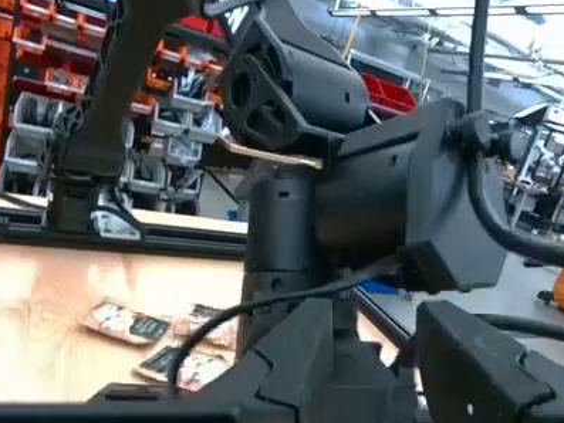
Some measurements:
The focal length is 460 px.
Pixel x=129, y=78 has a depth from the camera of 50.0 cm.
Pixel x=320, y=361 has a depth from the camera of 7.6 cm.
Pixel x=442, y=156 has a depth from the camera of 16.8 cm.
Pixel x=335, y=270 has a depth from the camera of 22.0 cm.
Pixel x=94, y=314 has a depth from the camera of 46.2 cm.
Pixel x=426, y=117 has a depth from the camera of 18.1 cm.
